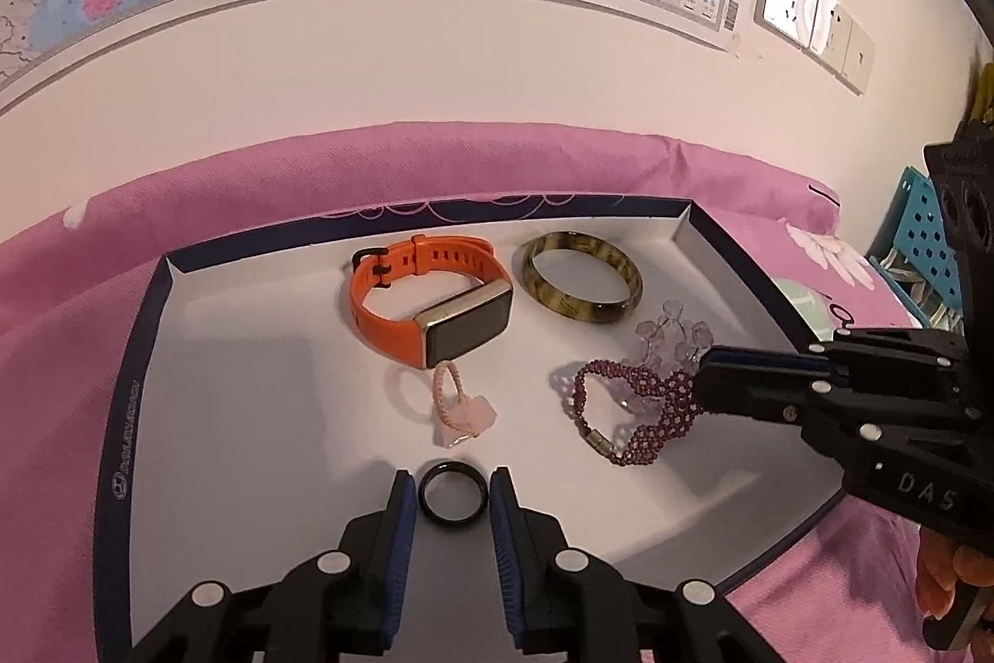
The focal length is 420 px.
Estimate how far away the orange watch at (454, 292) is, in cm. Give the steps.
Real size ≈ 6.2 cm
Edge pixels: (354, 320), (509, 277)
Size in the image = √((509 − 354)² + (320 − 277)²) = 161 px
Depth = focal length × real size ÷ size in the image = 420 × 6.2 ÷ 161 = 16.2 cm
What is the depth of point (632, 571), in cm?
11.8
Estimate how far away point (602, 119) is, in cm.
25.2
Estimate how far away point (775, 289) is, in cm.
17.2
